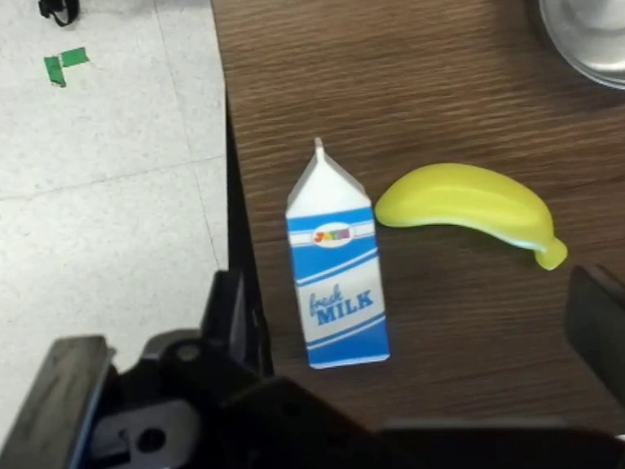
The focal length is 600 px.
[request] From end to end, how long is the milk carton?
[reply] around 4.2 inches
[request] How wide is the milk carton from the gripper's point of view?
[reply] around 1.6 inches
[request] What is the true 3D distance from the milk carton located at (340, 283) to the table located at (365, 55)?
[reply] around 4.5 inches
